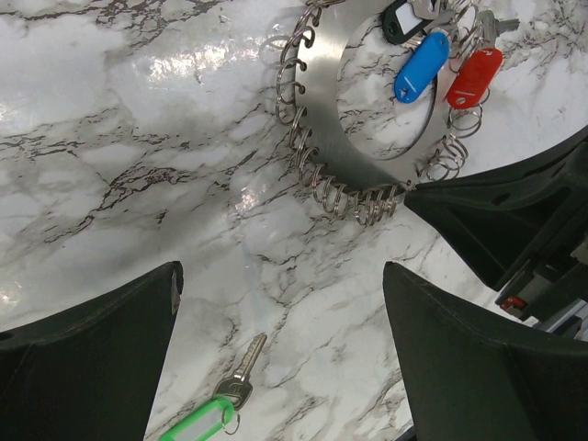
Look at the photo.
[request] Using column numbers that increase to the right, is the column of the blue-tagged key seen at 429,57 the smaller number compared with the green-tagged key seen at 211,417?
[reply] no
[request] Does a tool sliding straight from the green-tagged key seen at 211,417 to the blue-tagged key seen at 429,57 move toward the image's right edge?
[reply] yes
